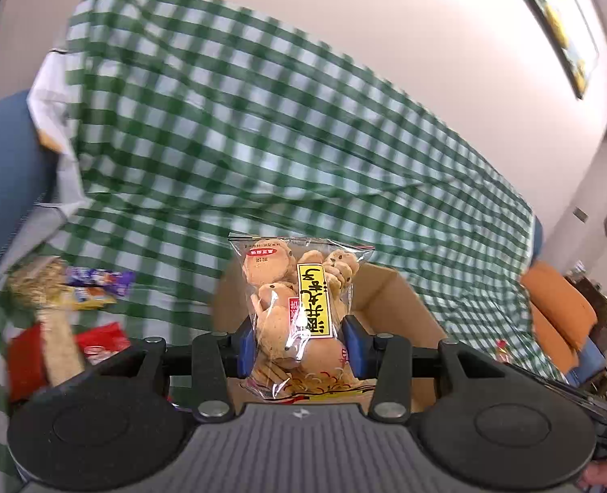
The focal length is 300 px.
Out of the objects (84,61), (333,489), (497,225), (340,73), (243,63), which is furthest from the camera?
(497,225)

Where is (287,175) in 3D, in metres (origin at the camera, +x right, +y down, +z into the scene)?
(-0.033, -0.141, 0.584)

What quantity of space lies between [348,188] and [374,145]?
12.5 cm

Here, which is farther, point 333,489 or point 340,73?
point 340,73

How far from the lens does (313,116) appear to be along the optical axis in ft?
1.87

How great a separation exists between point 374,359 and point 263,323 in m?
0.06

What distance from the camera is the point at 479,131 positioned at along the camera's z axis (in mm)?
877

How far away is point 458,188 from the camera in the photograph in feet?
2.63

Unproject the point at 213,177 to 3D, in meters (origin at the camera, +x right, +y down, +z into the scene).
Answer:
(-0.165, -0.127, 0.524)

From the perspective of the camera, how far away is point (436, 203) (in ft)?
2.57

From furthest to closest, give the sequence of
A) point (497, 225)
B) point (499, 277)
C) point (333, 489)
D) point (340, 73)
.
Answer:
point (499, 277), point (497, 225), point (340, 73), point (333, 489)

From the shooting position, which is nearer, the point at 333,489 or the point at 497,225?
the point at 333,489

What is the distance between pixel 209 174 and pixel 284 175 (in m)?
0.15

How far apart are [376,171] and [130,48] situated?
1.887 ft

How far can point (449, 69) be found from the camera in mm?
722

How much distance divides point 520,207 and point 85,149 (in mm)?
1456

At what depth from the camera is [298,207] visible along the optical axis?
630 mm

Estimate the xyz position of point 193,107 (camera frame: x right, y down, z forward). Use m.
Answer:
(-0.185, -0.236, 0.445)

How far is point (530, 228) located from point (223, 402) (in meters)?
1.52

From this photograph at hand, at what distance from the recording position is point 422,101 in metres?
0.76

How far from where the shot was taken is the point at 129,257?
1.280ft

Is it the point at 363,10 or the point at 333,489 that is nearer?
the point at 333,489

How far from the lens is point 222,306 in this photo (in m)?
0.36
